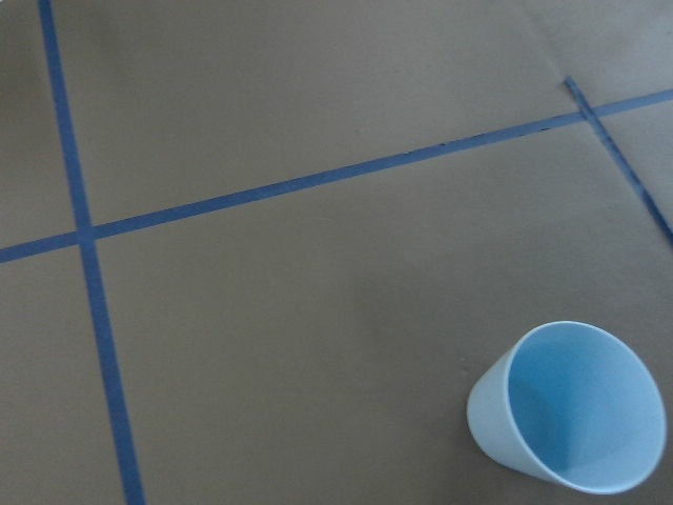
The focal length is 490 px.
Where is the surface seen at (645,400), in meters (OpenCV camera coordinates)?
(0.149, 0.070, 0.236)

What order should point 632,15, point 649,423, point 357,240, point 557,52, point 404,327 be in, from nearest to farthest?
1. point 649,423
2. point 404,327
3. point 357,240
4. point 557,52
5. point 632,15

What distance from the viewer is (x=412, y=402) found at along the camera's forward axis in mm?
299

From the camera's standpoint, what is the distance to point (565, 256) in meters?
0.350

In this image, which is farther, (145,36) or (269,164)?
(145,36)

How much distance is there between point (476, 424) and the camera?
0.282 meters

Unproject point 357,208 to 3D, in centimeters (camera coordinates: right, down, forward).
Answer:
(1.4, -3.3, 34.9)

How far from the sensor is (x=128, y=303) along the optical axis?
30.7cm

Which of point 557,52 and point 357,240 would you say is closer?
point 357,240

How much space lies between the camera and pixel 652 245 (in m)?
0.360

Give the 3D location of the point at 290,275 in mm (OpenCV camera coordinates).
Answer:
(-31, 13, 324)

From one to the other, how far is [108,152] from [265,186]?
0.114 metres

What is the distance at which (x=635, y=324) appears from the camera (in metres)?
0.334

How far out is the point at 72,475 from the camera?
26.7 cm

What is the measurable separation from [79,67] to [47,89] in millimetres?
29

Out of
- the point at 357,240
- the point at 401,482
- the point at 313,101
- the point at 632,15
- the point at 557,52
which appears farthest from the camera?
the point at 632,15

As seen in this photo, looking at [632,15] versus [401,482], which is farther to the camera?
[632,15]

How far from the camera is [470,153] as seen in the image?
1.238 feet

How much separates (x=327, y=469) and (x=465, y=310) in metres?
0.133

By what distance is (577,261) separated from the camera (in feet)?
1.146

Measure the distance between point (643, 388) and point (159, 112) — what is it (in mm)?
354

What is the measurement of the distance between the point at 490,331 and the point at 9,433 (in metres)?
0.293

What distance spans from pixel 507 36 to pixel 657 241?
21.5cm
